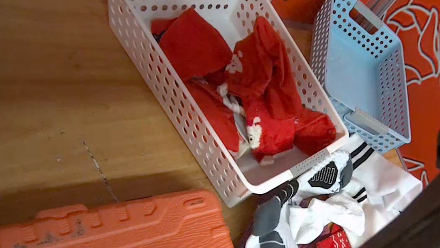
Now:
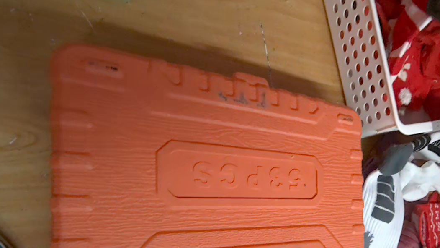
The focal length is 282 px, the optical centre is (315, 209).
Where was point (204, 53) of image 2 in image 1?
[15, 197]
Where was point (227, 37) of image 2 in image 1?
[42, 170]
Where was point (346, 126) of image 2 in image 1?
[197, 209]
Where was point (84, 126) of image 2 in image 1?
out of view
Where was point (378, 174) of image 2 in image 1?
[256, 237]
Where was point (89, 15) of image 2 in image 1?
out of view
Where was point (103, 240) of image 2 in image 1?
out of view
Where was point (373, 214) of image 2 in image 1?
out of view
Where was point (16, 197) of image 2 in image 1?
out of view
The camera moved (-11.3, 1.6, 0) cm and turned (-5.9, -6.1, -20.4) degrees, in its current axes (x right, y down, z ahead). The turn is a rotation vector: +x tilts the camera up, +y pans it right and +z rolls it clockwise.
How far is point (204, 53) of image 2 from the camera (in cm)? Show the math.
In image 1: (15, 197)
Lens distortion: small, but non-square pixels can throw off triangulation
Depth ≈ 28.2 cm
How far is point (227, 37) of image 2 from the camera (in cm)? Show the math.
In image 1: (42, 170)
Lens distortion: small, but non-square pixels can throw off triangulation
Depth ≈ 29.6 cm
